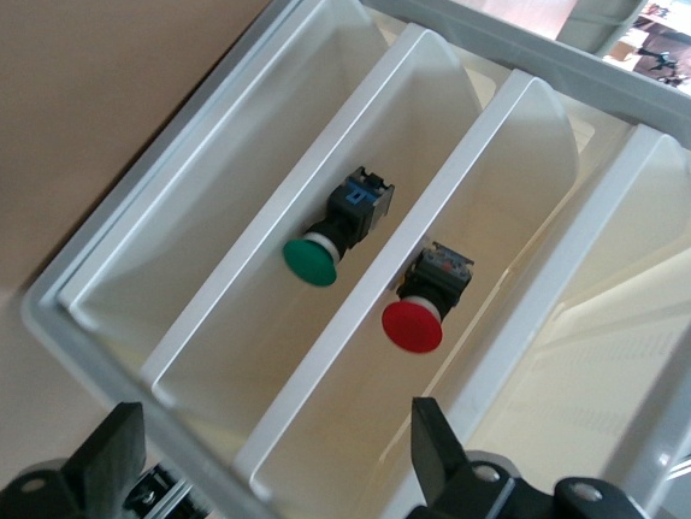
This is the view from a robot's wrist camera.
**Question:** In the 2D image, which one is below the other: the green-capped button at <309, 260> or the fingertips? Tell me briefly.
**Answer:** The fingertips appear below the green-capped button at <309, 260> in the 2D image.

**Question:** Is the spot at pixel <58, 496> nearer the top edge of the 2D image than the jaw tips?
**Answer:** No.

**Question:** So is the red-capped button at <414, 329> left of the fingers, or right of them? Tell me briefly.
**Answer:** The answer is right.

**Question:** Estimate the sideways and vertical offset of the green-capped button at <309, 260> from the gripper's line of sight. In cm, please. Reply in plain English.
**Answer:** 1.0 cm to the right and 3.6 cm up to line up with the green-capped button at <309, 260>.

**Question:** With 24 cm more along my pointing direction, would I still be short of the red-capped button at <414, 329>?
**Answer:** No

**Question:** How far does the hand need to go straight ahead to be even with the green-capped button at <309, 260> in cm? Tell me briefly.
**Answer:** 12.8 cm along the approach axis.

